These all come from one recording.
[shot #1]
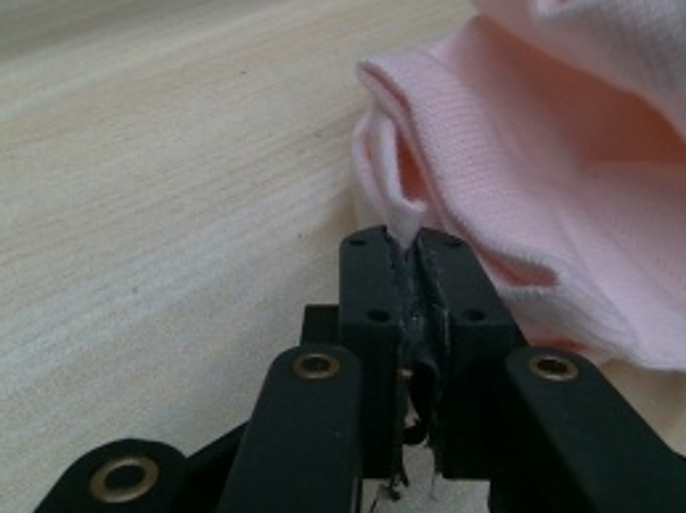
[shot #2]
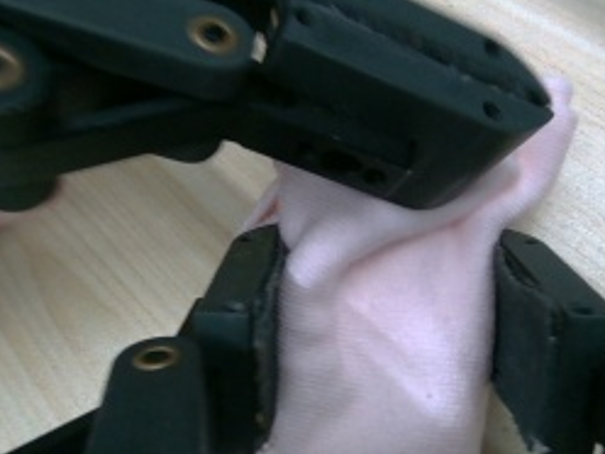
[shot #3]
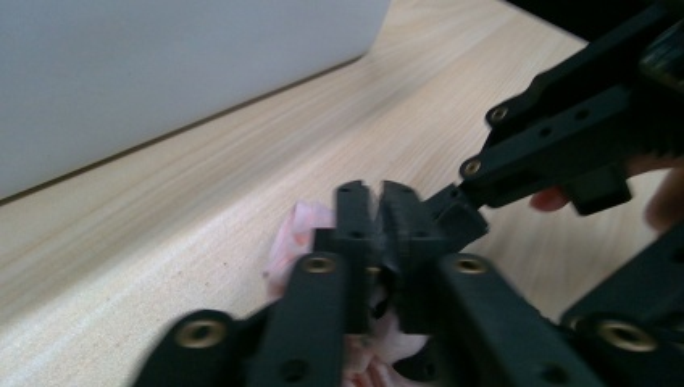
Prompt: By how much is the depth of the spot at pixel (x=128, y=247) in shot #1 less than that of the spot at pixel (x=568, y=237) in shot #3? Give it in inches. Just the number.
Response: 2.6

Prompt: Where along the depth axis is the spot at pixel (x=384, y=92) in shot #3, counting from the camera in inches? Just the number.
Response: 8.7

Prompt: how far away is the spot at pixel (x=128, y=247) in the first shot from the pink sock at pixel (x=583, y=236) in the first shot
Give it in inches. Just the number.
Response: 3.3

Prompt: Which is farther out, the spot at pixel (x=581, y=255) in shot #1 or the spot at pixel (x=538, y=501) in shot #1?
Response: spot at pixel (x=581, y=255) in shot #1

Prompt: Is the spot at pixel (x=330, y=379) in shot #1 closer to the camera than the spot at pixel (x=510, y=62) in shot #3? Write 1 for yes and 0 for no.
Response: 1

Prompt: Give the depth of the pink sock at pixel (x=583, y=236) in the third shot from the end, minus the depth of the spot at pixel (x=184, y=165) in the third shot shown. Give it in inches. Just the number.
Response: -1.8

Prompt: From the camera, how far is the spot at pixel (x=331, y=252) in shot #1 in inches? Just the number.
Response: 4.7

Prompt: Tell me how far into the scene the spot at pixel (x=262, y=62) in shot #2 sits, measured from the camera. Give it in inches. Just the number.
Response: 2.5

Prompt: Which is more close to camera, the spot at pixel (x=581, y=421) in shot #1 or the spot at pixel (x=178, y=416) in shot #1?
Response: spot at pixel (x=581, y=421) in shot #1

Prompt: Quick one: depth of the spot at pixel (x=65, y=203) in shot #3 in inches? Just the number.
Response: 4.9

